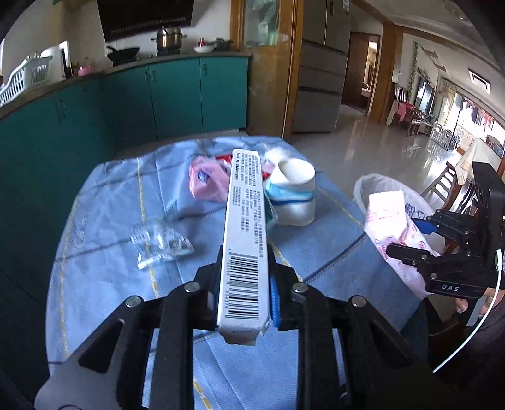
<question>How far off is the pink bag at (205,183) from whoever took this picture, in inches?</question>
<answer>11.0in</answer>
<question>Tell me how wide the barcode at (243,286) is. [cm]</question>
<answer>1.4cm</answer>
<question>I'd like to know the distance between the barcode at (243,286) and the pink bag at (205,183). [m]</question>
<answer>0.216m</answer>
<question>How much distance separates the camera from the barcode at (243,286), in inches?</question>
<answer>3.2in</answer>
